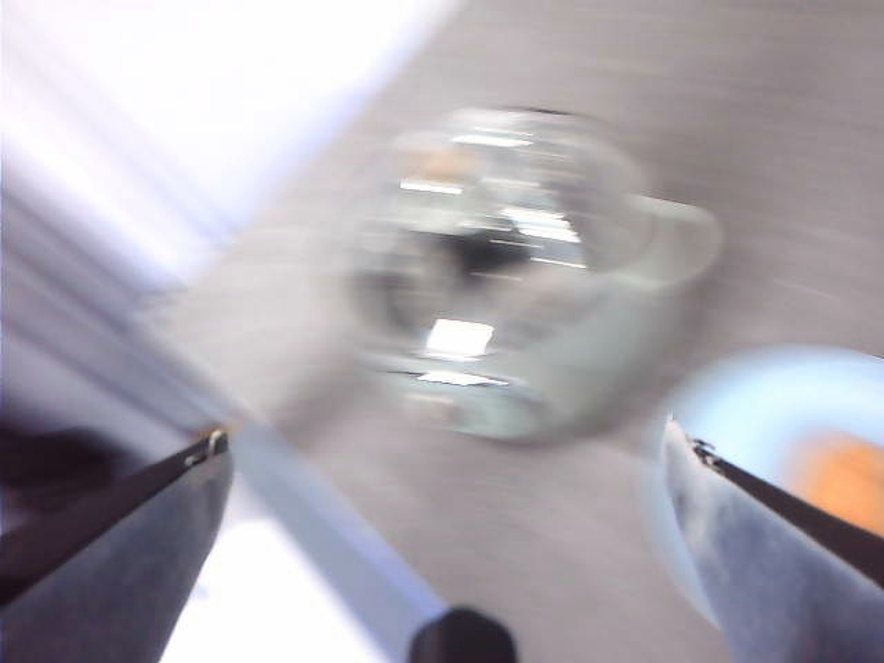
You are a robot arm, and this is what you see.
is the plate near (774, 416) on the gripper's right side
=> yes
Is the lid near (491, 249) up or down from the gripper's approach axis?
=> down
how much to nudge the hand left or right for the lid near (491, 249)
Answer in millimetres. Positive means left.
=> -36
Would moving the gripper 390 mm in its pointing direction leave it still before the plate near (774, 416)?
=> no
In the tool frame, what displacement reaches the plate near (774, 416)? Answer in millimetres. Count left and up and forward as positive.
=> [-216, -134, 255]
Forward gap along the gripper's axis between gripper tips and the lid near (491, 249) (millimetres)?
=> 434
